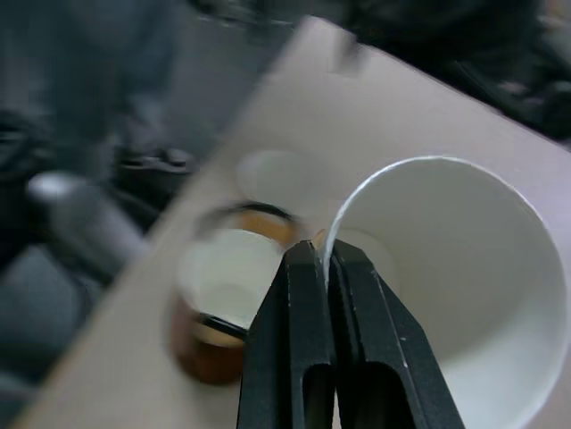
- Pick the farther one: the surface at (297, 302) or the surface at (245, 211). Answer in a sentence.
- Seen from the camera, of the surface at (297, 302) and the surface at (245, 211) the further one is the surface at (245, 211).
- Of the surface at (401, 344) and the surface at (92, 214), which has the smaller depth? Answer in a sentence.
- Between the surface at (401, 344) and the surface at (92, 214), the one that comes first in depth is the surface at (401, 344).
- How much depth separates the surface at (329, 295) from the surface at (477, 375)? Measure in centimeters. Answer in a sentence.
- Behind the surface at (329, 295), at a greater camera distance, sits the surface at (477, 375), by 2.4 cm.
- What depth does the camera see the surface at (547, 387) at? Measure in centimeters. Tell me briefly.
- The surface at (547, 387) sits 8.7 cm from the camera.
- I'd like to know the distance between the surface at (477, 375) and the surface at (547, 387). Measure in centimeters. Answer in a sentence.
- The straight-line distance between the surface at (477, 375) and the surface at (547, 387) is 1.7 cm.
